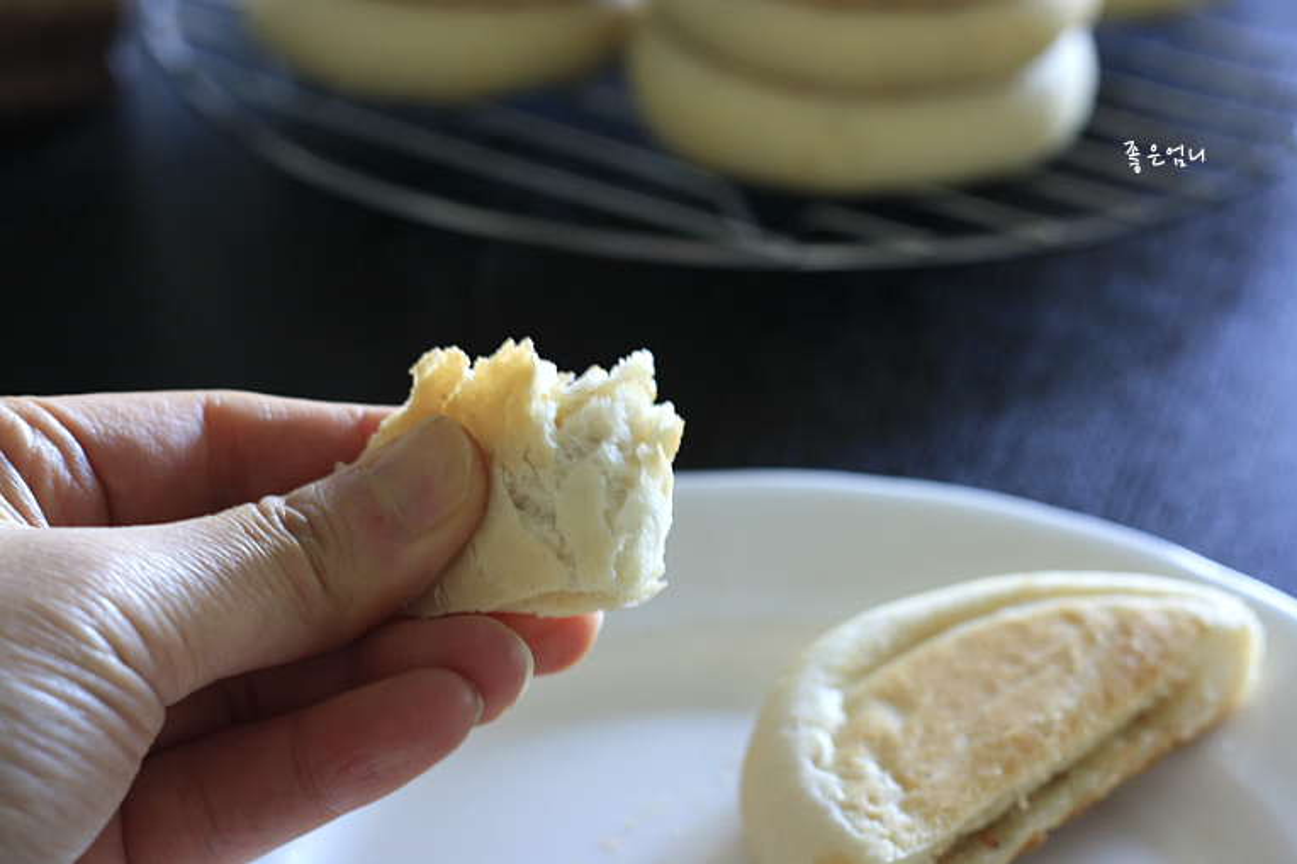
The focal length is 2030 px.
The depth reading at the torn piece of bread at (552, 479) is 12.5 inches.
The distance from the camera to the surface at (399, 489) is 12.3 inches.
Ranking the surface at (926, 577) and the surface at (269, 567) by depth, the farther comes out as the surface at (926, 577).
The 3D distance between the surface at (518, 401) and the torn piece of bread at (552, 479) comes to 0.5 inches.
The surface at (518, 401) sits 12.4 inches from the camera.
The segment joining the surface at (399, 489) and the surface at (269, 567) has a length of 0.9 inches.
